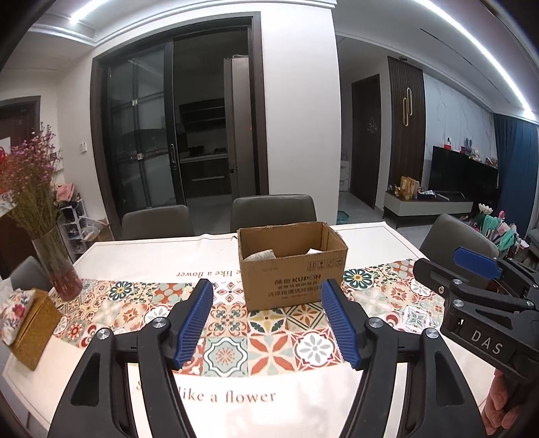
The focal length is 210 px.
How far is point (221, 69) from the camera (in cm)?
265.4
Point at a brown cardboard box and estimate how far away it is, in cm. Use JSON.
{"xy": [290, 279], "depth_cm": 42.6}
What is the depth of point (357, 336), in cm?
7.5
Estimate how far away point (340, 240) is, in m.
0.46
